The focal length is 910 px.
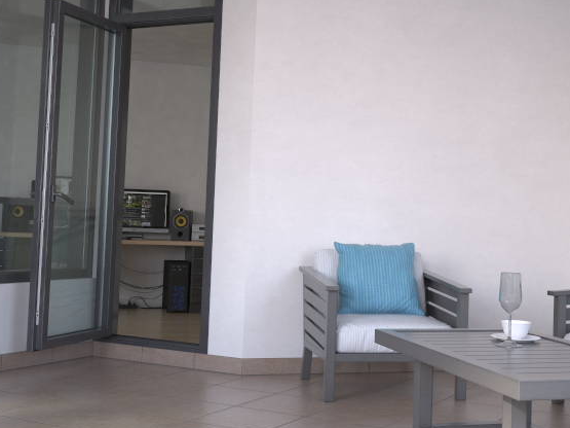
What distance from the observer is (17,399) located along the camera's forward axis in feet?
15.2

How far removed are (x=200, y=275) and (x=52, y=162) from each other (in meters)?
4.51

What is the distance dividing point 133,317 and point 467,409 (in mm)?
5162

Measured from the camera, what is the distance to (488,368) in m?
2.94

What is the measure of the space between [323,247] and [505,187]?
4.28 ft

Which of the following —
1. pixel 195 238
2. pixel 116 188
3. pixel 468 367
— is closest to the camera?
pixel 468 367

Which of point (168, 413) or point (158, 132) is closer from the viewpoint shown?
point (168, 413)

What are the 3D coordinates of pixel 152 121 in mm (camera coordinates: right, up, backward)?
(-1457, 1017, -10134)

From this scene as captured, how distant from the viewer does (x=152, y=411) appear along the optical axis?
4434 millimetres

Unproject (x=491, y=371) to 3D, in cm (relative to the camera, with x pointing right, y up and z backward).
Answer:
(66, -50, -290)

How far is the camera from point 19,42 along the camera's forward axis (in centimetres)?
549

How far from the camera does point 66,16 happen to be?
17.8 ft

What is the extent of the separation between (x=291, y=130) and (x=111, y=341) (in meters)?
1.80

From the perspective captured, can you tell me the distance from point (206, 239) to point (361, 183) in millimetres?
1004

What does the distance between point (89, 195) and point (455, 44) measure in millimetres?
2509

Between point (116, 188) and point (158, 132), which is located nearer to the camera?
point (116, 188)

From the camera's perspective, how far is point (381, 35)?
5.67 meters

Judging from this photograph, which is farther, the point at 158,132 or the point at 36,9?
the point at 158,132

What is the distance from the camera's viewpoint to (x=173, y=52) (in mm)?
9503

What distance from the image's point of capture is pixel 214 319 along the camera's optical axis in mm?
5569

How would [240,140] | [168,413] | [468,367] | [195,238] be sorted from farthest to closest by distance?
[195,238], [240,140], [168,413], [468,367]

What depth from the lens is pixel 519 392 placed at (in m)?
2.73

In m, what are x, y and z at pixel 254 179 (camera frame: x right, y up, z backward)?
(-0.18, 0.21, -5.47)
